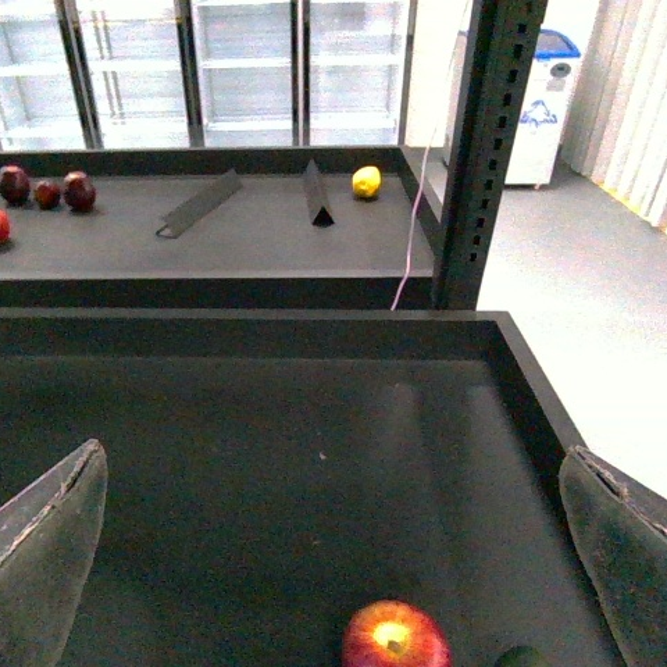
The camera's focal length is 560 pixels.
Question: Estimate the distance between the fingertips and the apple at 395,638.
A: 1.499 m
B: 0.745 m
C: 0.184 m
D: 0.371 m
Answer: D: 0.371 m

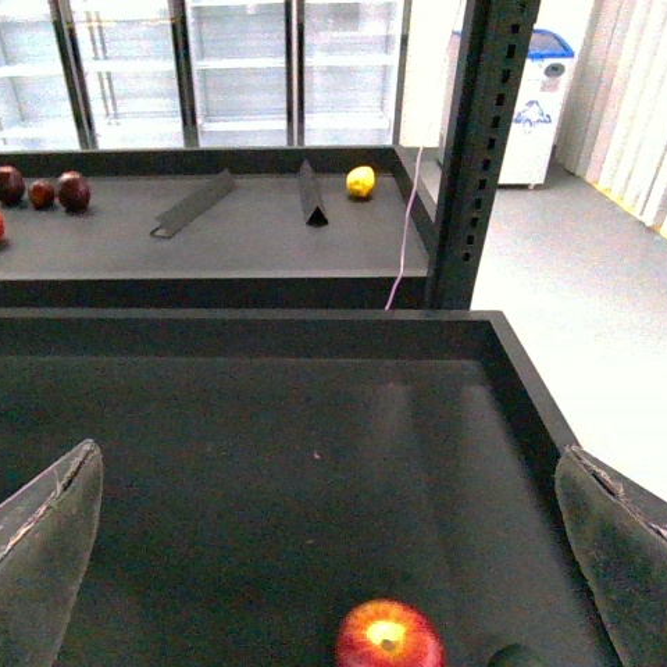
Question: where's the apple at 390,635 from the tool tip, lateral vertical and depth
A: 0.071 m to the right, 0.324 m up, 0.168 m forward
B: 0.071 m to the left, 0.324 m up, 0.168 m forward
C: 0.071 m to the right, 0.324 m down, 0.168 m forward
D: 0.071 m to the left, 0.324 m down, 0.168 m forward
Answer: C: 0.071 m to the right, 0.324 m down, 0.168 m forward

